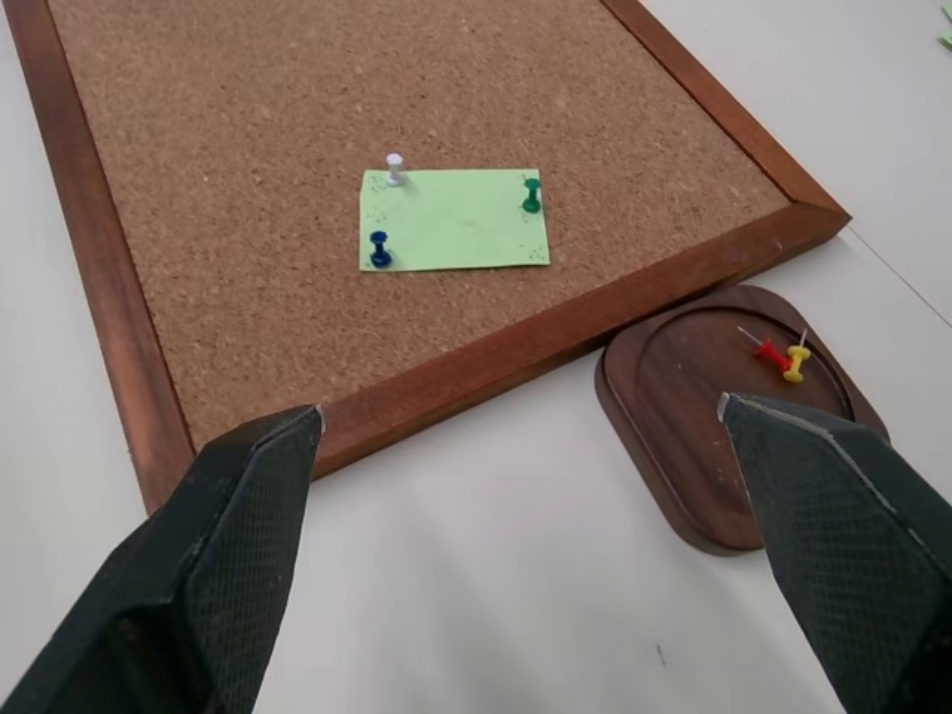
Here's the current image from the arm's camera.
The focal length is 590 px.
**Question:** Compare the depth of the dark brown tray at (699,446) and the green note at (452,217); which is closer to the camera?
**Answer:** the dark brown tray

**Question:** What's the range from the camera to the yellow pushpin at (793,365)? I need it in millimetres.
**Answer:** 215mm

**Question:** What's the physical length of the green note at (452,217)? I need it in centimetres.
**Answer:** 7.4cm

